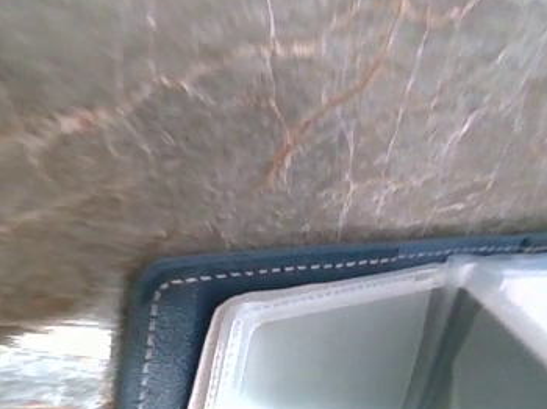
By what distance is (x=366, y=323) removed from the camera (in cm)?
13.0

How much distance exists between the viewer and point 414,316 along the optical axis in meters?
0.137

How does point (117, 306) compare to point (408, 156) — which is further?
point (408, 156)

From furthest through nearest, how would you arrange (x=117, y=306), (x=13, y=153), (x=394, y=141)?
(x=394, y=141)
(x=117, y=306)
(x=13, y=153)

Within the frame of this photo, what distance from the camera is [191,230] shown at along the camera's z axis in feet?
0.343

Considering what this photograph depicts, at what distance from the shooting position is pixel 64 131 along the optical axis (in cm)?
8.5

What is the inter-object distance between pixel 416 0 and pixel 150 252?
0.210 ft

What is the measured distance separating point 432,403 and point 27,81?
119 mm

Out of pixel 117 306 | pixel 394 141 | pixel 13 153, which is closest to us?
pixel 13 153

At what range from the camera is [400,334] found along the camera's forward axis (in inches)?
5.43

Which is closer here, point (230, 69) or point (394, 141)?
point (230, 69)

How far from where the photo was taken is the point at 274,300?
0.373ft

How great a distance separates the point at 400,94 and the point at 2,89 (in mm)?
72

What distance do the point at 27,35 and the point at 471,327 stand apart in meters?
0.109

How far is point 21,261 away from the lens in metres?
0.089

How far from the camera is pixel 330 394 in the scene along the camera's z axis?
0.439ft

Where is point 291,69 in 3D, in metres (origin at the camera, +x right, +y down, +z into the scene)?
(0.003, -0.022, 0.103)

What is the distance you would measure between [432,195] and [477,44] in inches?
1.26

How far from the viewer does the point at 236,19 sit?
0.307ft

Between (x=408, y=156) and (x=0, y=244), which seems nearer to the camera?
(x=0, y=244)

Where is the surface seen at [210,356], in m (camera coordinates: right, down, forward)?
(-0.012, 0.028, 0.112)

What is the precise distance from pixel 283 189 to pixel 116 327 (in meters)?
0.038

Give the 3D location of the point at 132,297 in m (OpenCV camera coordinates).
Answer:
(-0.024, 0.016, 0.103)
